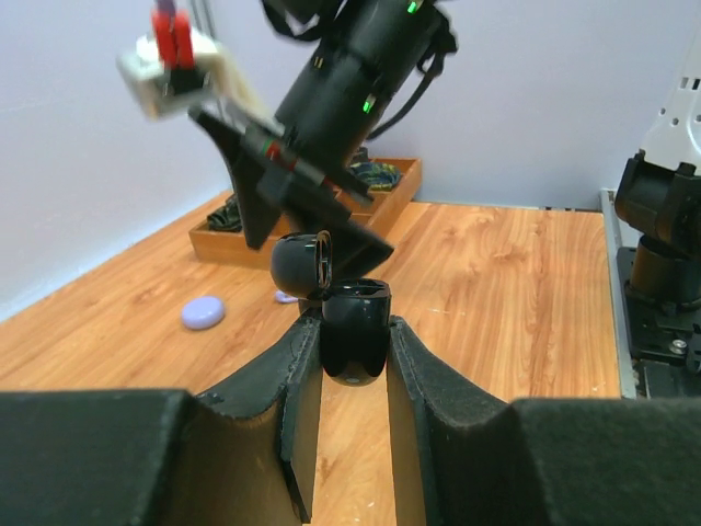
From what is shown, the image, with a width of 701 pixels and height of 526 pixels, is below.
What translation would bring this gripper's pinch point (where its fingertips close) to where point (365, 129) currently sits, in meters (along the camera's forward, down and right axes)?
(0.115, -0.103, 0.006)

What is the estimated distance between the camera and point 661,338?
15.30 inches

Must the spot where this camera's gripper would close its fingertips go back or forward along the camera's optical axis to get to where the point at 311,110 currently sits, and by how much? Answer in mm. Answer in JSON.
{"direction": "forward", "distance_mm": 101}

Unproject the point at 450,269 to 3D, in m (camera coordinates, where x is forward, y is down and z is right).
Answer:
(0.546, 0.003, 0.119)

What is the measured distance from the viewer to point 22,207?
58.9 centimetres

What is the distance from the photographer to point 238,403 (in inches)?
2.73

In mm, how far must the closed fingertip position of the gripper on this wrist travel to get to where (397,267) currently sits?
418

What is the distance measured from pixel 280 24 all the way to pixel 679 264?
0.400 m

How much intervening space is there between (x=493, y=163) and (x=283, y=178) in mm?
628

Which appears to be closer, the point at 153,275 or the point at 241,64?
the point at 153,275

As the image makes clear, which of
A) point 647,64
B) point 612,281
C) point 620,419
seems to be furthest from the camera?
point 647,64

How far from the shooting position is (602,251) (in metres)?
0.543

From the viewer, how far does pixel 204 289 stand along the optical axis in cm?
56.9

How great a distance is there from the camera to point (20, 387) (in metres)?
0.439

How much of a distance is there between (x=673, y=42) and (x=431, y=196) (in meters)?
0.421

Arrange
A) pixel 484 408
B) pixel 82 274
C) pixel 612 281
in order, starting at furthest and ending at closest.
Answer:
pixel 82 274 > pixel 612 281 > pixel 484 408

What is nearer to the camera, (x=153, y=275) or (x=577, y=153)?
(x=153, y=275)

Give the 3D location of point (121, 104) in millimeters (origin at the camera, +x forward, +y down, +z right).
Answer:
(688, -264, -384)

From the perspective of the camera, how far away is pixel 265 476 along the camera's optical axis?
5.8 cm

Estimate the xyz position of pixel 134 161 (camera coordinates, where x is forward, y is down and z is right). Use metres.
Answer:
(0.739, -0.183, -0.388)

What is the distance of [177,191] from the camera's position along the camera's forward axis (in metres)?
0.837

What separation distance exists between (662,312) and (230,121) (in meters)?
0.430

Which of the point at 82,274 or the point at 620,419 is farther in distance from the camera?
the point at 82,274

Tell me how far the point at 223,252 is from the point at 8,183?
29.8 centimetres

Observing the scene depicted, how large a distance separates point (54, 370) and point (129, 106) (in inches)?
18.38

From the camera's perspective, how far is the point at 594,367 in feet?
1.241

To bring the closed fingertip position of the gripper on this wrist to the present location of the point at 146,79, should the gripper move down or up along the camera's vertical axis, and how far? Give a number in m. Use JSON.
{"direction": "up", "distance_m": 0.105}
